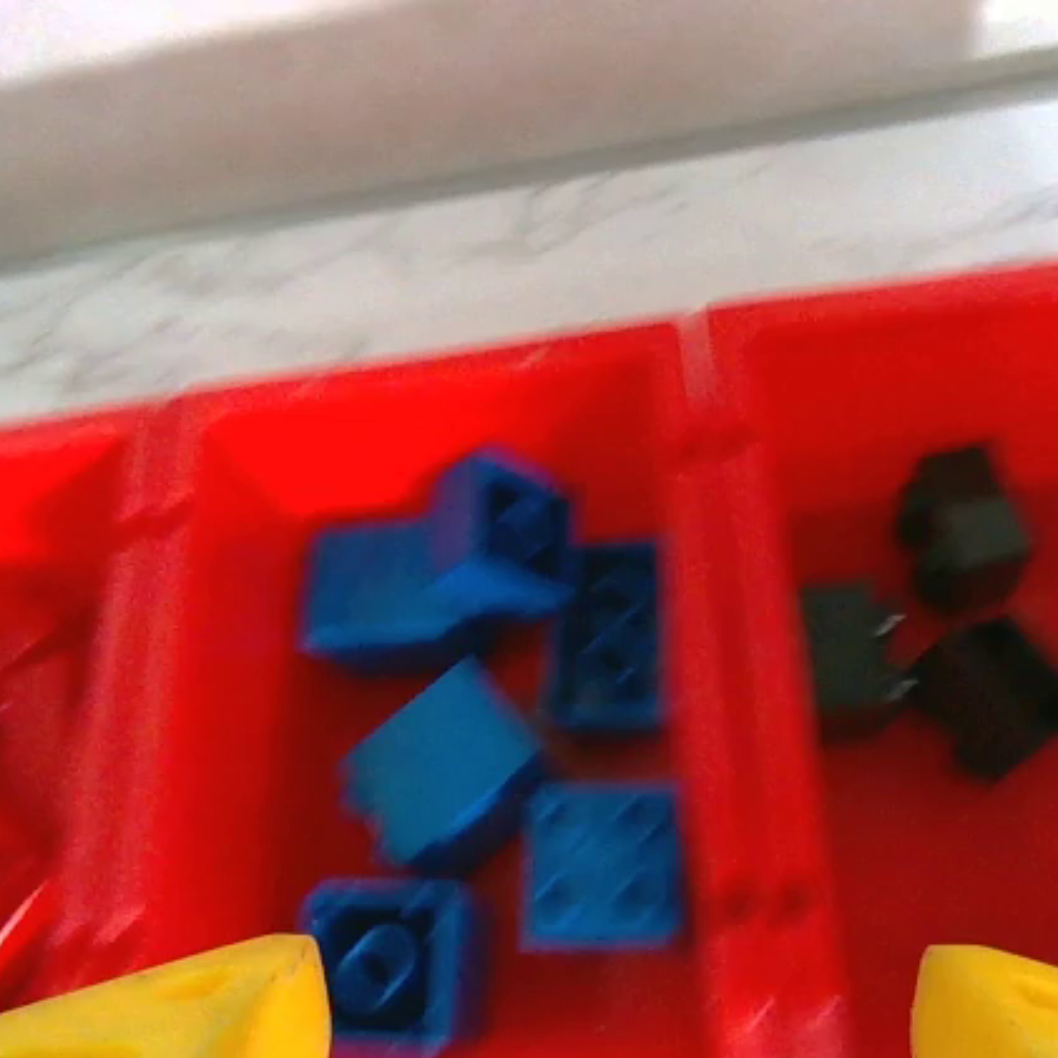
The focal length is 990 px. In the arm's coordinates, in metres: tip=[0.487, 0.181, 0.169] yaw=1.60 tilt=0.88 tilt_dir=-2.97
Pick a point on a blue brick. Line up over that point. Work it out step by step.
Blue brick: at (400, 941)
Where the gripper would land: (702, 1028)
Offset right in the picture ≈ -0.066 m
Offset up in the picture ≈ 0.018 m
Picture right, in the arm's axes = (cos(yaw), sin(yaw)) = (cos(1.60), sin(1.60)) = (-0.029, 1.000)
Picture up, in the arm's axes = (-sin(yaw), cos(yaw)) = (-1.000, -0.029)
Move = offset right · picture right + offset up · picture up = -0.066 · (-0.029, 1.000) + 0.018 · (-1.000, -0.029) = (-0.016, -0.067) m
Target = tip + move = (0.487, 0.181) + (-0.016, -0.067) = (0.471, 0.114) m
Length of the move = √((-0.016)² + (-0.067)²) = 0.069 m
Lined up before moving (within 0.02 m)? 0.069 ≥ 0.02, so no
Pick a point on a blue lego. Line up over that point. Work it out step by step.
Blue lego: at (601, 840)
Where the gripper would land: (702, 1028)
Offset right in the picture ≈ -0.024 m
Offset up in the picture ≈ 0.038 m
Picture right, in the arm's axes = (cos(yaw), sin(yaw)) = (cos(1.60), sin(1.60)) = (-0.029, 1.000)
Picture up, in the arm's axes = (-sin(yaw), cos(yaw)) = (-1.000, -0.029)
Move = offset right · picture right + offset up · picture up = -0.024 · (-0.029, 1.000) + 0.038 · (-1.000, -0.029) = (-0.037, -0.025) m
Target = tip + move = (0.487, 0.181) + (-0.037, -0.025) = (0.450, 0.156) m
Length of the move = √((-0.037)² + (-0.025)²) = 0.045 m
Lined up before moving (within 0.02 m)? 0.045 ≥ 0.02, so no
